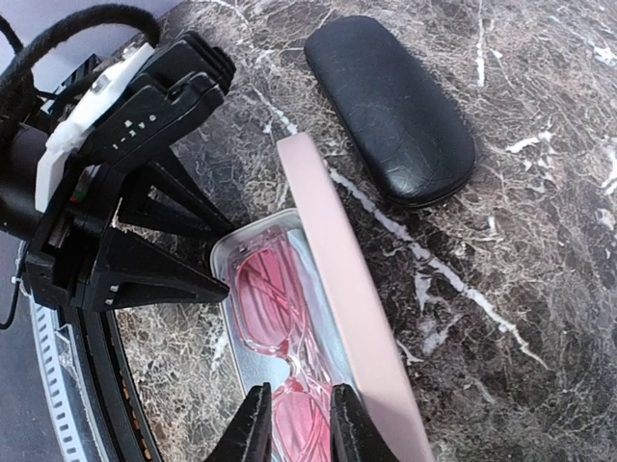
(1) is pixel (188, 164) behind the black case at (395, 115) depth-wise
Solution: yep
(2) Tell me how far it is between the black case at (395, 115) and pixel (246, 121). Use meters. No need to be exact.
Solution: 0.12
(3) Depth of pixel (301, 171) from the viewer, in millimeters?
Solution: 115
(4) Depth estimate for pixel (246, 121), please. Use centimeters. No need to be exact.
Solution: 24
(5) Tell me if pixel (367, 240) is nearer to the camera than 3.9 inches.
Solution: nope
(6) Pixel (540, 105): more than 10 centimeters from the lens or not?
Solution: yep
